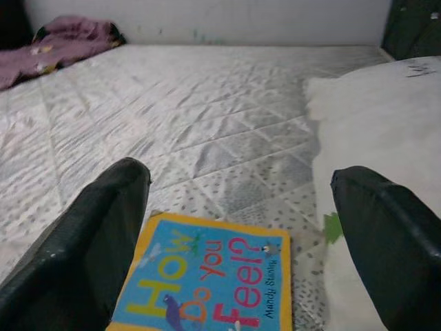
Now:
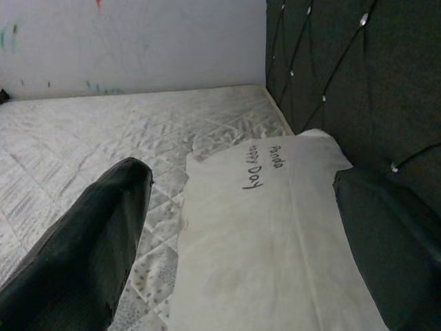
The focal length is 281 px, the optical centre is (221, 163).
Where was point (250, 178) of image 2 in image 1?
[415, 70]
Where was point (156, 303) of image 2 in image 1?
[281, 191]
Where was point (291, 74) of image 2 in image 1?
[433, 17]
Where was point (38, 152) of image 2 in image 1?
[154, 77]
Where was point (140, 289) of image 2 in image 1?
[264, 179]
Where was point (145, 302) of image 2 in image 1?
[270, 189]
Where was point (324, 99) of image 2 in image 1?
out of view
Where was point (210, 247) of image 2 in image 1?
[373, 118]
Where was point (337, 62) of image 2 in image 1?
out of view
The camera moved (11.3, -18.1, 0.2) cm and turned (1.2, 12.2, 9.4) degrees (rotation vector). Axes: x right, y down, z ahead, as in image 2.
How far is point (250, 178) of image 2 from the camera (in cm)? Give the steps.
Match in image 1: (415, 70)
Lens distortion: small
Corrected for the turn = (415, 70) rotated by (-1.2, -12.2, -9.4) degrees = (322, 63)
Shift in y = 63 - 178 = -115 px
Pixels from centre = 63 - 163 = -100 px
Depth = (focal length * move down - pixels from centre * move ahead) / shift = (281 * (-18.1) - (-100) * 0.2) / (-115) = (-5086.1 - (-20)) / (-115) = -5066.1 / (-115) = 44.1 cm
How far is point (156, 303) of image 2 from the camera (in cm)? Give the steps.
Match in image 1: (281, 191)
Lens distortion: small
Corrected for the turn = (281, 191) rotated by (-1.2, -12.2, -9.4) degrees = (225, 191)
Shift in y = 191 - 303 = -112 px
Pixels from centre = 191 - 163 = 28 px
Depth = (focal length * move down - pixels from centre * move ahead) / shift = (281 * (-18.1) - 28 * 0.2) / (-112) = (-5086.1 - 5.6) / (-112) = -5091.7 / (-112) = 45.5 cm
